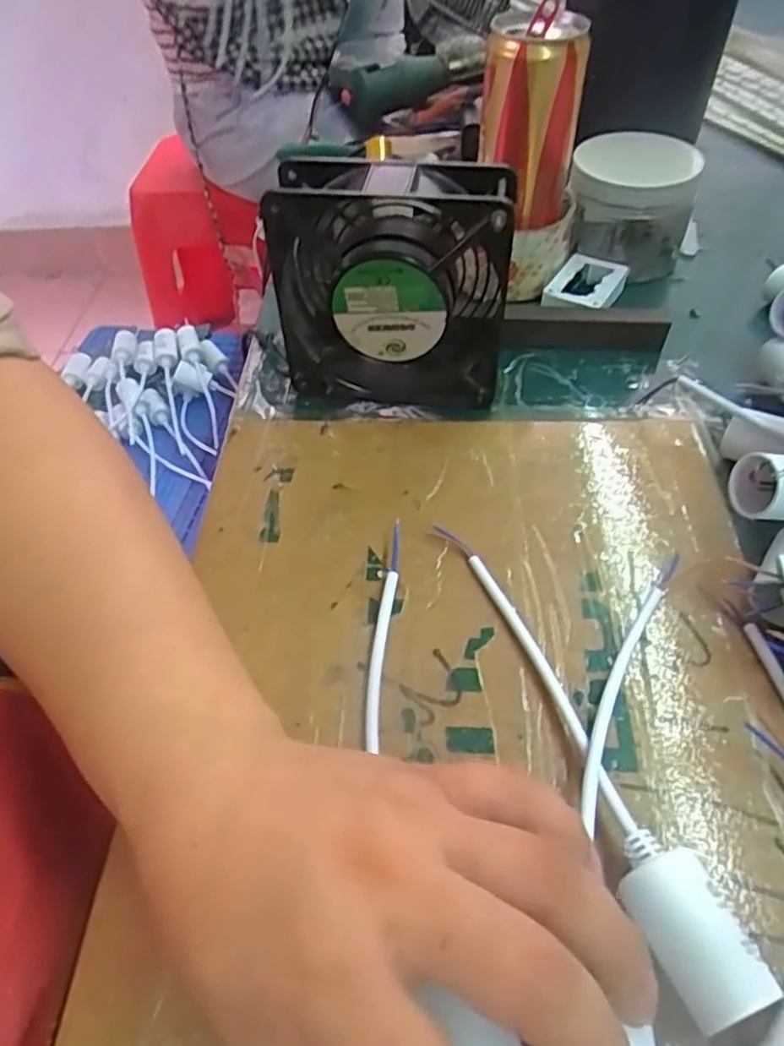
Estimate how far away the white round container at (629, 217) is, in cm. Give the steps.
Endpoints: (635, 131), (635, 283)
Physical span ≈ 10.6 cm
Apparent span = 283 - 131 = 152 px
Focal length ≈ 670 px
Depth = focal length · physical span / apparent span = 670 · 10.6 / 152 = 46.7 cm
